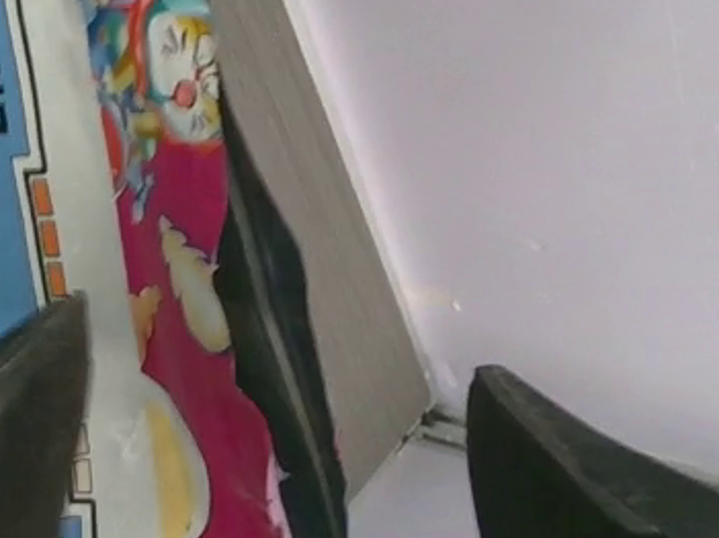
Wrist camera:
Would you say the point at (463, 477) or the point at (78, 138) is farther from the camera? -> the point at (463, 477)
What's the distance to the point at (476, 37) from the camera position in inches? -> ~21.5 in
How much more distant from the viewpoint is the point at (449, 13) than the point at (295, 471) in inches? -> ~14.7 in
